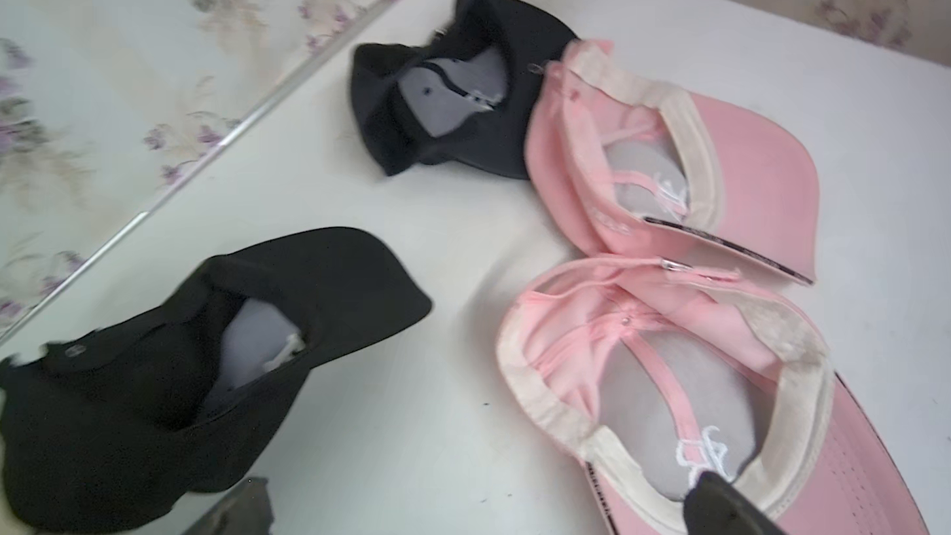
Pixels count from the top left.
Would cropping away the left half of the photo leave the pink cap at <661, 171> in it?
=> yes
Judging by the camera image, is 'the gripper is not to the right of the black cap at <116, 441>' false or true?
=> false
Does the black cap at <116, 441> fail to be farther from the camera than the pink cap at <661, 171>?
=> yes
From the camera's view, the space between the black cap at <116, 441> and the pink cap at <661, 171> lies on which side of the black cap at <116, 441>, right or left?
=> right
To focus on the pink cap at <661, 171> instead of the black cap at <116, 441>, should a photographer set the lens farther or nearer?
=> farther
